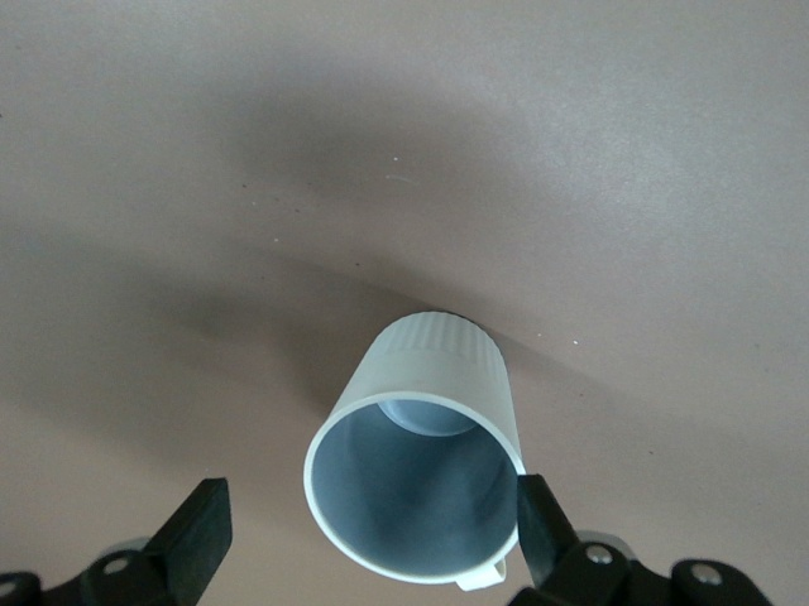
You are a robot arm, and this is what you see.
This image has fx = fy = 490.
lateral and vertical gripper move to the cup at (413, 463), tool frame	right by 15 millimetres, then down by 29 millimetres
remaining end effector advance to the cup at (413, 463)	78 millimetres
